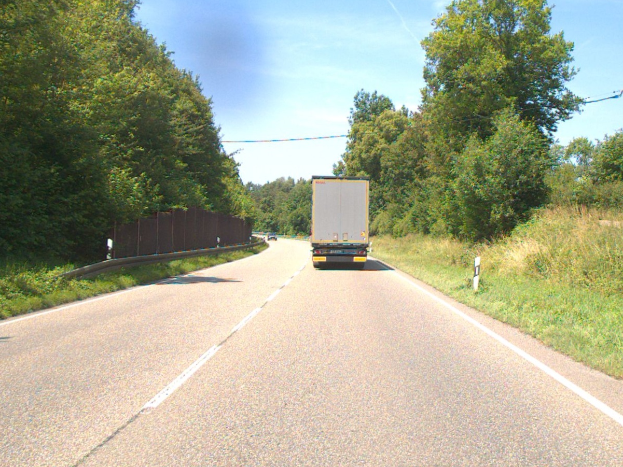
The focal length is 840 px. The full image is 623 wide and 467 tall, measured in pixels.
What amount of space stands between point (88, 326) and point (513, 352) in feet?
23.4

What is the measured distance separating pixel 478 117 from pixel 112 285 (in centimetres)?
3344

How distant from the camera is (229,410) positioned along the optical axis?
24.3ft

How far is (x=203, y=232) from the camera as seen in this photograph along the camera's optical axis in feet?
185

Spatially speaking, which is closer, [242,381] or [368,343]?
[242,381]

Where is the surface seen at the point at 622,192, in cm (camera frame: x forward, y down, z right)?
(4818, -229, 1833)

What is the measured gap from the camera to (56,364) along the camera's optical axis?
397 inches

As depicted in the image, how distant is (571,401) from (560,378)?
129 cm

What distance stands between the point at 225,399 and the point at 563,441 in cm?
310

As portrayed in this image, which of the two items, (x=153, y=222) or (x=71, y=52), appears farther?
(x=153, y=222)

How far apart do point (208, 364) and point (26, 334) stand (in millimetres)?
4396

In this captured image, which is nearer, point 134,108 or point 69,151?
point 69,151

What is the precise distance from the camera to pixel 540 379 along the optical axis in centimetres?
877

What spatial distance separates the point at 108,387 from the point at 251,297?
11523mm

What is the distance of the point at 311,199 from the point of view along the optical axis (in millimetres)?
35982

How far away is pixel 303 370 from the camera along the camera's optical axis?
375 inches

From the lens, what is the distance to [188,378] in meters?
8.98

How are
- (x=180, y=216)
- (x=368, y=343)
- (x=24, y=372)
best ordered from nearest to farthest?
(x=24, y=372) → (x=368, y=343) → (x=180, y=216)

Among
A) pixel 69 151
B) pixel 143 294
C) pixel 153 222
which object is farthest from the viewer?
pixel 153 222

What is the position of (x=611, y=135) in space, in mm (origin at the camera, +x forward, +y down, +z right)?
(53297, -6076, 19527)

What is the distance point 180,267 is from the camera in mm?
34467

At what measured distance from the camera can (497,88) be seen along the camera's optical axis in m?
45.3

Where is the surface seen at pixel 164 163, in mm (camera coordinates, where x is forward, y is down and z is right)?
(51884, -4096, -8920)
